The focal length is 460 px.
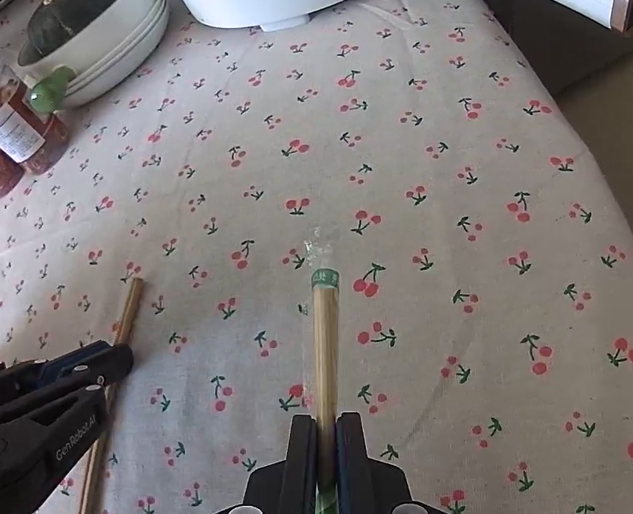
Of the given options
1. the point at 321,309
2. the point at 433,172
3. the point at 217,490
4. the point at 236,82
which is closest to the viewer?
the point at 321,309

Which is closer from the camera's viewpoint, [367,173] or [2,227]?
[367,173]

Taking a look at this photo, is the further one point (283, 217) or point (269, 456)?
point (283, 217)

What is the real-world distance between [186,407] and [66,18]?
0.361 meters

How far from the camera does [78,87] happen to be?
0.353 metres

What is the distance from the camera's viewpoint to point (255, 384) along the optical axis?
0.699 ft

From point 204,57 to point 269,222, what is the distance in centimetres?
20.3

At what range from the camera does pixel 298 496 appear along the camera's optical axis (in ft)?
0.266

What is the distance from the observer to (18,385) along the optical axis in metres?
0.193

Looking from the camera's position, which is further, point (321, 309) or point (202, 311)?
point (202, 311)

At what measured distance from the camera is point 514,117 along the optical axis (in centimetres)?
24.3

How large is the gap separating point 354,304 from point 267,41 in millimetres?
250

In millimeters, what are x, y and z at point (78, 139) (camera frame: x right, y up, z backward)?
(-219, 115, -372)

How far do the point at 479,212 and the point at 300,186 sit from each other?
0.102m

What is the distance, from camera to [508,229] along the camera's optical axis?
21.1 cm

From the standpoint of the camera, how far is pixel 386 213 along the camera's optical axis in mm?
237

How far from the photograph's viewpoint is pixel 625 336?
6.52 inches

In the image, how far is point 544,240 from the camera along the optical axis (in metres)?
0.202

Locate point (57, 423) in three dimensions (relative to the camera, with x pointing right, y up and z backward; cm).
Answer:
(-9.1, -5.5, -13.2)

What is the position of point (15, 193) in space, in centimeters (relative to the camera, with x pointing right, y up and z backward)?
(-29.4, 7.1, -37.3)

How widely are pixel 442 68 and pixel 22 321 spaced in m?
0.350

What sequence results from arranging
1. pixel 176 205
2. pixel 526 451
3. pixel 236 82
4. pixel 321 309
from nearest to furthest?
pixel 321 309, pixel 526 451, pixel 176 205, pixel 236 82

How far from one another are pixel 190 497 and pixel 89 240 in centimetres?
19.9
